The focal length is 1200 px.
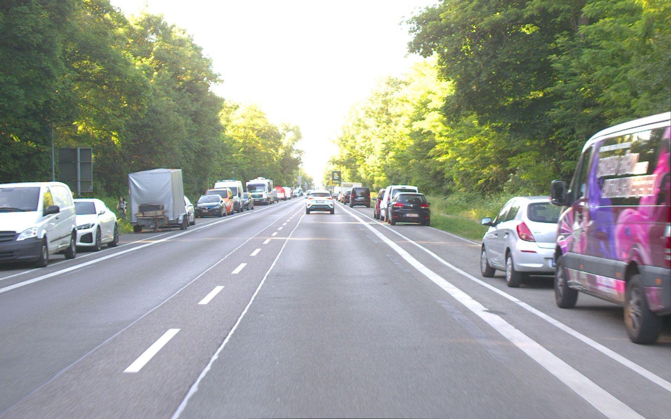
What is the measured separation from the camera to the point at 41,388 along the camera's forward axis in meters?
9.33

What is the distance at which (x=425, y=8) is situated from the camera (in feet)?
164

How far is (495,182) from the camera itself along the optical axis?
79984 millimetres

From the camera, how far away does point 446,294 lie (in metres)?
17.8

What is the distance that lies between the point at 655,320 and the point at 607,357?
81cm

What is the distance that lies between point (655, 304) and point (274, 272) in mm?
11350

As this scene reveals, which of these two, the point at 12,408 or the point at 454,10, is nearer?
the point at 12,408

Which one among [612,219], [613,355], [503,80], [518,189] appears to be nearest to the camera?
[613,355]

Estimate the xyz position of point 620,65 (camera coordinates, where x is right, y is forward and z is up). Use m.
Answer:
(9.92, 41.39, 4.79)

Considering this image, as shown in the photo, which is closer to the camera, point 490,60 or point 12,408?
point 12,408

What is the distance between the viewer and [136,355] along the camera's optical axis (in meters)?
10.9

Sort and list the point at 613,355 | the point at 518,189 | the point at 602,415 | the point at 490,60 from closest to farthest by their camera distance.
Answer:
the point at 602,415 < the point at 613,355 < the point at 490,60 < the point at 518,189

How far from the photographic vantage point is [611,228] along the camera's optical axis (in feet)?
44.1

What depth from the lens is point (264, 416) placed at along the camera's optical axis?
811 cm

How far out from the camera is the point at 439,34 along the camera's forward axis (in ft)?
158

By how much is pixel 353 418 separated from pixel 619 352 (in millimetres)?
4479

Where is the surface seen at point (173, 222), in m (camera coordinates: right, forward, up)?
(-6.44, 48.33, -0.70)

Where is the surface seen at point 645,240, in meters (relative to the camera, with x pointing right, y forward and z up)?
(3.15, 12.08, -0.36)

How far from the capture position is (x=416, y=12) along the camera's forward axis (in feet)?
163

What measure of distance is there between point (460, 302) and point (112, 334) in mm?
5702

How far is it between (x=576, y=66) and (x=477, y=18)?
4366 millimetres

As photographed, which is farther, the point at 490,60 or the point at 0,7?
the point at 490,60

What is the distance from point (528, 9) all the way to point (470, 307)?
1190 inches
